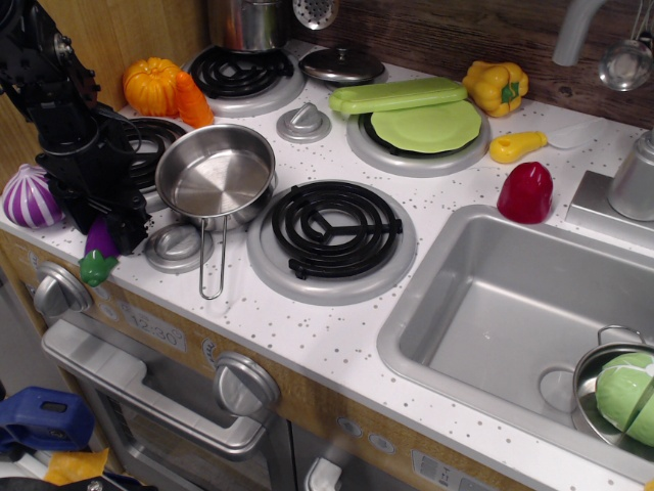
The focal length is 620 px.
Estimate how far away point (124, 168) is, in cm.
46.5
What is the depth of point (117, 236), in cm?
47.0
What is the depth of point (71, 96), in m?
0.393
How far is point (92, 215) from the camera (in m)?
0.510
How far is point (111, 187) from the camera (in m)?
0.453
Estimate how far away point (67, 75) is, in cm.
37.9
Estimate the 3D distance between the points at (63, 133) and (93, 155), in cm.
2.8
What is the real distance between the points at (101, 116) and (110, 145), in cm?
2.2
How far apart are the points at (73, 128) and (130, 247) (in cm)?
11.0
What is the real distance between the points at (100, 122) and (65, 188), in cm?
7.5
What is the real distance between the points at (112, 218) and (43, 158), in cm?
7.7
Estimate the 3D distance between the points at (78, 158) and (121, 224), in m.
0.059
